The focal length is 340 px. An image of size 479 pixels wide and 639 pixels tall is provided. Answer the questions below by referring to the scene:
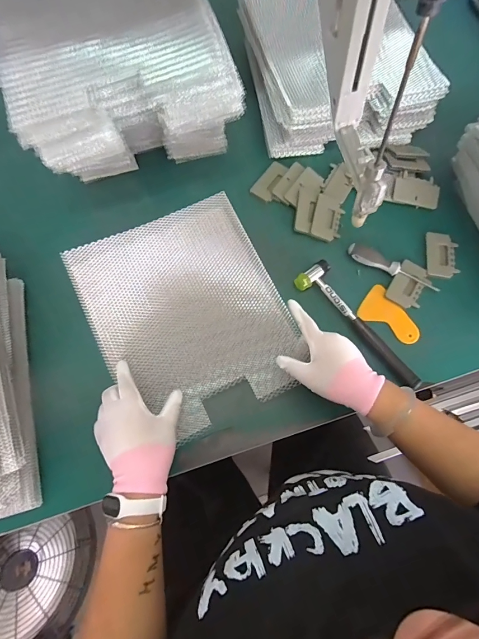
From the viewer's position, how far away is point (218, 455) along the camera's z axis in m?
0.492

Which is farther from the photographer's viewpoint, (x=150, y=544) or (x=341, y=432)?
(x=341, y=432)

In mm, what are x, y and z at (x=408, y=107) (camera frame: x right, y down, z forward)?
(300, -376, 612)

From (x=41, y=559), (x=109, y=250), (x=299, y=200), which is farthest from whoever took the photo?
(x=41, y=559)

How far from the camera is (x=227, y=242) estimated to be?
0.553 m

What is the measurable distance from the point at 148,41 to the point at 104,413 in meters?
0.482

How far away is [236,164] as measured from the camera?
0.650 meters

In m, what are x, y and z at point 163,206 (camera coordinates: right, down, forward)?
(-0.141, -0.209, 0.634)

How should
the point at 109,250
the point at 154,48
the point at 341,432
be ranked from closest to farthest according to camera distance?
the point at 154,48, the point at 109,250, the point at 341,432

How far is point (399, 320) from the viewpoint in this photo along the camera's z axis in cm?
55.2

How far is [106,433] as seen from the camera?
1.406ft

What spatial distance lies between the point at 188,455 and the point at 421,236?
539 mm

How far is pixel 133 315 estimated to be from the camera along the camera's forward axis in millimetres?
519

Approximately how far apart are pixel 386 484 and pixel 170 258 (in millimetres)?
418

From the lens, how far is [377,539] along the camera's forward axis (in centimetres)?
27.7

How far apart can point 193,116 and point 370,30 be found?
1.025ft

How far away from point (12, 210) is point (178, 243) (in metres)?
0.324

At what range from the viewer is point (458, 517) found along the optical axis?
0.265 meters

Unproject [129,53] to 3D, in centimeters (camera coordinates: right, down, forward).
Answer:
(-14.1, -34.0, 44.2)

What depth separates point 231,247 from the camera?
552mm

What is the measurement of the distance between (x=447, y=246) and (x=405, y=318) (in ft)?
0.550

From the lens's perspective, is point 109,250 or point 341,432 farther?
point 341,432
